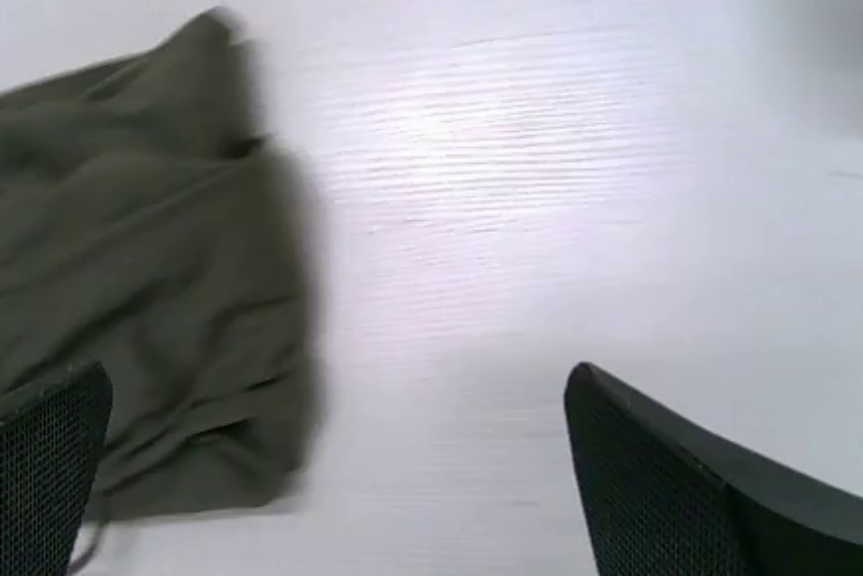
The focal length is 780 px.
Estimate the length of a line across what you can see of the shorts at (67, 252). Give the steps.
Actual size ~ 25.8 cm
Edges: (8, 91), (165, 514)
Apparent size = sqrt((165 - 8)**2 + (514 - 91)**2) = 451 px
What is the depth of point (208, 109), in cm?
40.1
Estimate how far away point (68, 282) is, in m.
0.37
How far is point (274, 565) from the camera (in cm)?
40.0
